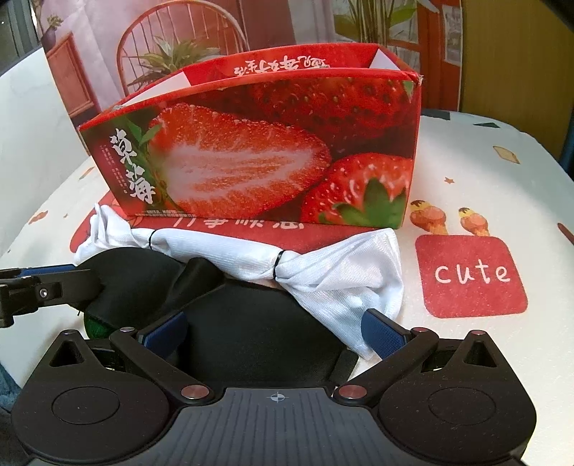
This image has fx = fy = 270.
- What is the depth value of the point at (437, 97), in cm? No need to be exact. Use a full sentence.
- The camera sees the point at (437, 97) at a depth of 50 cm.
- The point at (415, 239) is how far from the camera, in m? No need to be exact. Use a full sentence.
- The depth of the point at (415, 239) is 0.21 m.
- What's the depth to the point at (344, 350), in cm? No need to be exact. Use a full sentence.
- The estimated depth of the point at (344, 350) from the camera is 14 cm.
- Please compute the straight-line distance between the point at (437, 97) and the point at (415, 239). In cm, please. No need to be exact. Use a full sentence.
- The real-world distance between the point at (437, 97) and the point at (415, 239) is approximately 56 cm.
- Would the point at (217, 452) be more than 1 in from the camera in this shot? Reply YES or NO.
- YES
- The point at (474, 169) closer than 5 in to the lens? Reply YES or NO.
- NO
